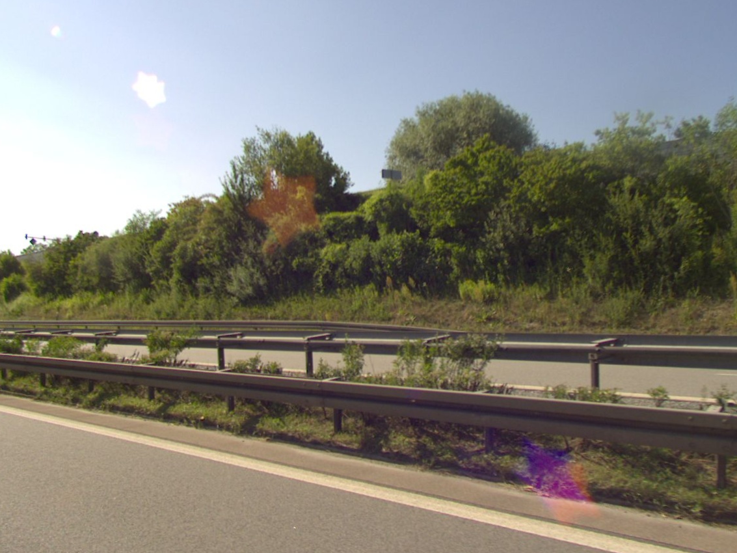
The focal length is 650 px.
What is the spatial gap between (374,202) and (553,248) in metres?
13.5

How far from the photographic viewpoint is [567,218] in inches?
1016

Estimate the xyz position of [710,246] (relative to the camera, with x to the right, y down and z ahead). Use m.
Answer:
(11.64, -0.96, 22.89)

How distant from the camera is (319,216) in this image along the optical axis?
34.8 meters

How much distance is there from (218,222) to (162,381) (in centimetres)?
2969

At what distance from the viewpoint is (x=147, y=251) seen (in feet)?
146

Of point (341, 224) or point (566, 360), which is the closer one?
point (566, 360)

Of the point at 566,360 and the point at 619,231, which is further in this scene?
the point at 619,231

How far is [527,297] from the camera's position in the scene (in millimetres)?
24660

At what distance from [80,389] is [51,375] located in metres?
0.65

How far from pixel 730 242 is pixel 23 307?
177 ft

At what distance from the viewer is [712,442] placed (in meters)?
4.73

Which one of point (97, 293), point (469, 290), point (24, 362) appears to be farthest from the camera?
point (97, 293)

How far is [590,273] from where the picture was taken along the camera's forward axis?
2337 centimetres

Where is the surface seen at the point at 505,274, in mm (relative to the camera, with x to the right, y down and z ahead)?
(5342, -76, 25734)

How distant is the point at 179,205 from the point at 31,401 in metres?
33.9

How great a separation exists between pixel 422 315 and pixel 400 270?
2.66 meters

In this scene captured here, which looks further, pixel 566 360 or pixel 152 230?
pixel 152 230

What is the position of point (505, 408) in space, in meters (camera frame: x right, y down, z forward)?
(1.20, 1.14, 5.76)

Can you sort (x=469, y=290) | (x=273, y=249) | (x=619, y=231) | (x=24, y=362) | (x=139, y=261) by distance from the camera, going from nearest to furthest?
(x=24, y=362) → (x=619, y=231) → (x=469, y=290) → (x=273, y=249) → (x=139, y=261)

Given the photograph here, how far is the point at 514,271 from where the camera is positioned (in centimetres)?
2567

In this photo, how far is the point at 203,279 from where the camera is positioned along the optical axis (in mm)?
38476

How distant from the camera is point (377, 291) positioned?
98.0ft
